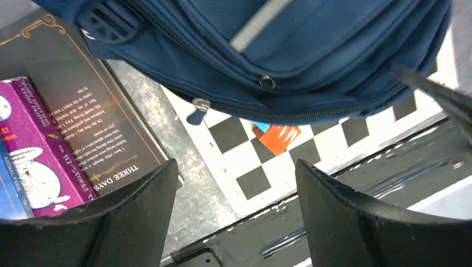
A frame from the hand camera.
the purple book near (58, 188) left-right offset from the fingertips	Left 17 centimeters.
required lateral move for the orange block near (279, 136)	Right.
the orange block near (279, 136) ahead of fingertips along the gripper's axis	8 centimeters.
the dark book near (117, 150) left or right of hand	Left.
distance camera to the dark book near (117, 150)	25 centimeters.
